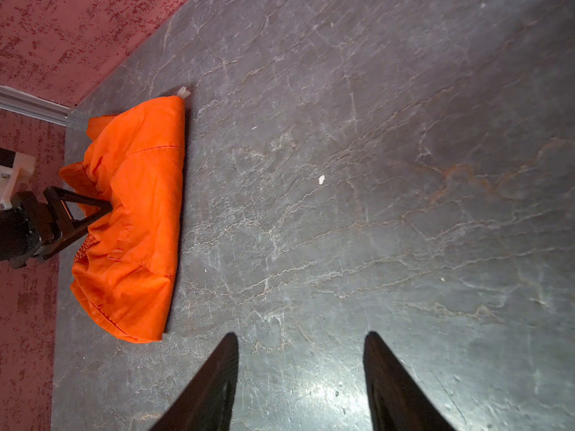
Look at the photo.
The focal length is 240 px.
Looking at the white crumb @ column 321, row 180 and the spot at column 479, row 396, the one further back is the white crumb @ column 321, row 180.
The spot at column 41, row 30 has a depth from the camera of 0.412 m.
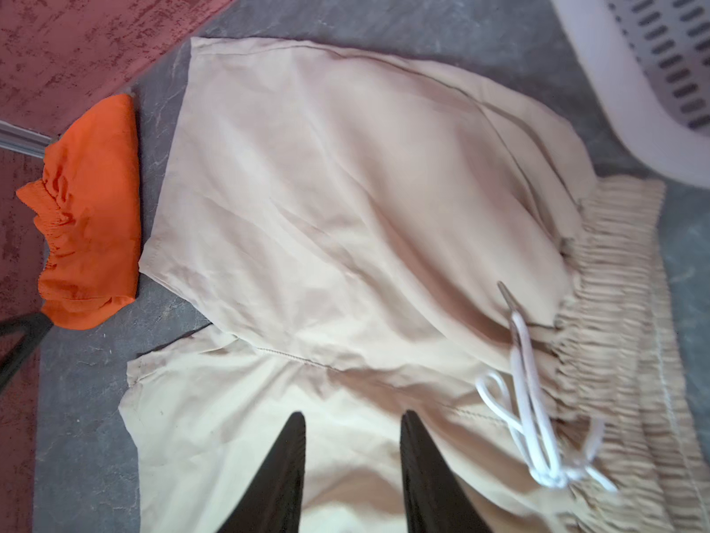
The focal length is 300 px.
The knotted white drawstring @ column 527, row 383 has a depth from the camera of 0.172 m.
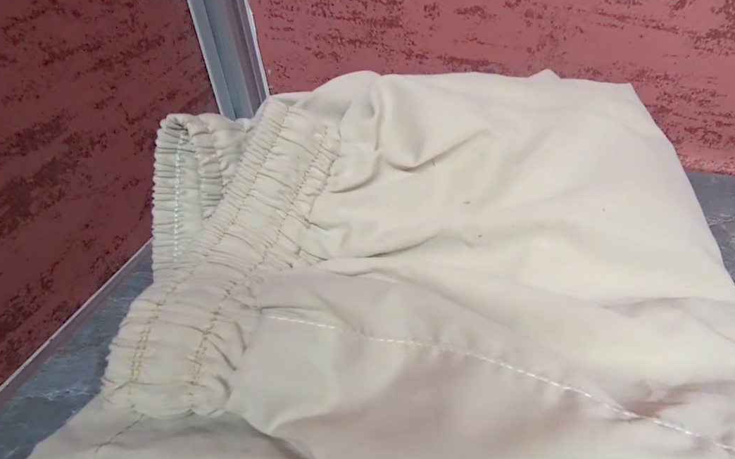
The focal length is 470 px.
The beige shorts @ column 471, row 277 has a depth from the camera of 0.206 m.
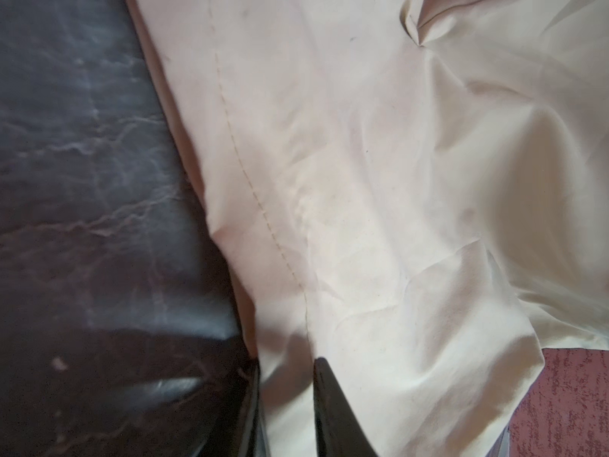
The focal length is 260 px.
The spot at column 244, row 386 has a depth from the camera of 0.078 m.
